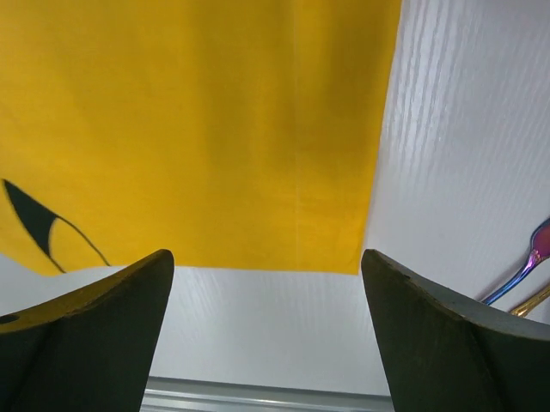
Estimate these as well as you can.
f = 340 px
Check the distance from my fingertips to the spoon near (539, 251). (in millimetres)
Approx. 168 mm
